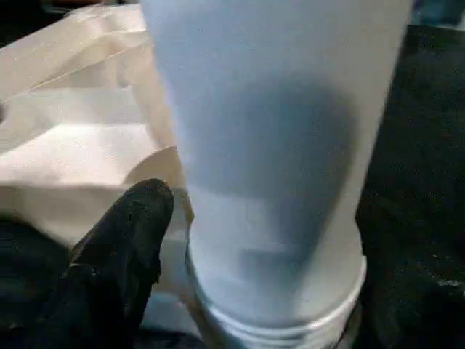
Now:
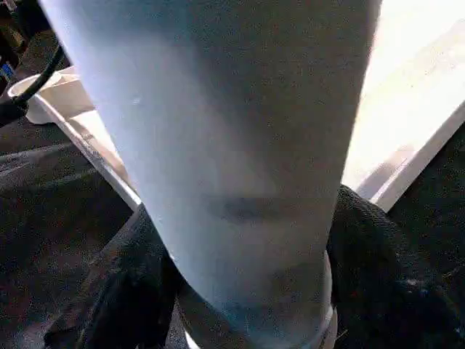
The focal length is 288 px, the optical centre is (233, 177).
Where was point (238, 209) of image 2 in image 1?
moved
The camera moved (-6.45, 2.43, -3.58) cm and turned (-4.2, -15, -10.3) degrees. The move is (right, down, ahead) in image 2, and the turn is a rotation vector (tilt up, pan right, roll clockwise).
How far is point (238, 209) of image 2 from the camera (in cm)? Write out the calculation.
Same point in image 1: it moved, so can't triangulate
Estimated depth ≈ 5.6 cm
